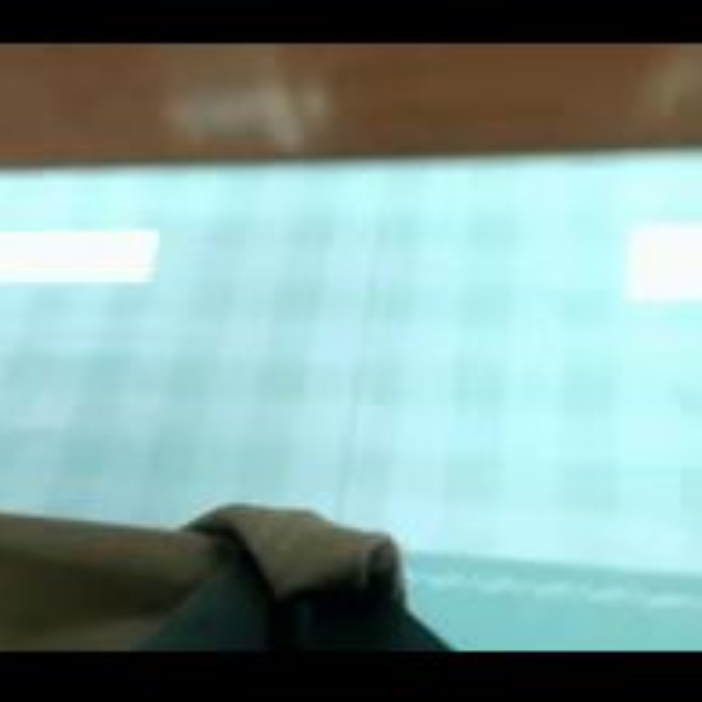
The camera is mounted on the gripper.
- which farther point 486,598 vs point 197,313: Point 197,313.
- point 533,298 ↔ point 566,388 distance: 87 mm.
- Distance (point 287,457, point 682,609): 295 mm.
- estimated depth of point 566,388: 650 mm.
